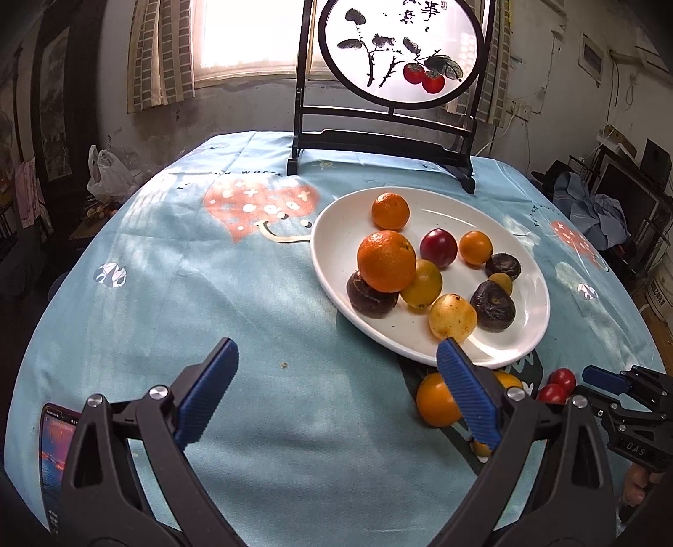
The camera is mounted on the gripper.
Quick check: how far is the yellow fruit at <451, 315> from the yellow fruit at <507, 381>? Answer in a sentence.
The distance of the yellow fruit at <451, 315> from the yellow fruit at <507, 381> is about 0.066 m.
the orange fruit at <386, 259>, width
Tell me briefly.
Width-wise, the orange fruit at <386, 259> comes in at 0.042 m.
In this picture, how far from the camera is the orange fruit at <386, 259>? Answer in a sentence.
Measured from the camera, the orange fruit at <386, 259> is 0.173 m away.
